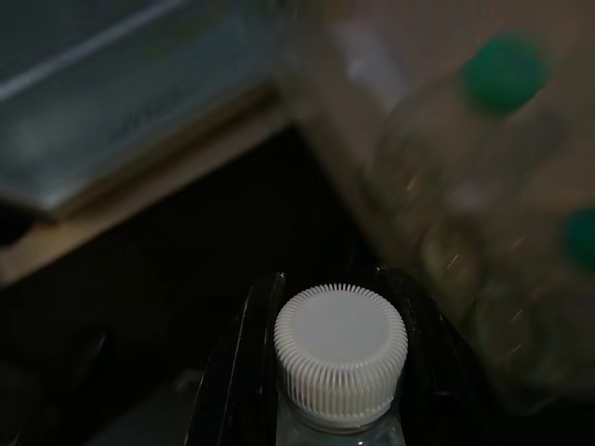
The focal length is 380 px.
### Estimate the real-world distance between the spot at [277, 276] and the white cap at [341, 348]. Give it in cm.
3.3cm

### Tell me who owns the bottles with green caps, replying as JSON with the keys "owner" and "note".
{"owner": null, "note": "The photo doesn't show who owns the bottles, so I can't tell."}

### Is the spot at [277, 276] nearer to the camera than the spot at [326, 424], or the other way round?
the spot at [326, 424]

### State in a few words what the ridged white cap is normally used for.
Sealing a bottle or container.

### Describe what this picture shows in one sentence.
In a dim, partly blurred view, a ridged white cap sits on a clear container between dark gripper fingers, with two clear green-capped bottles to the right and a translucent bin-like object at the upper left.

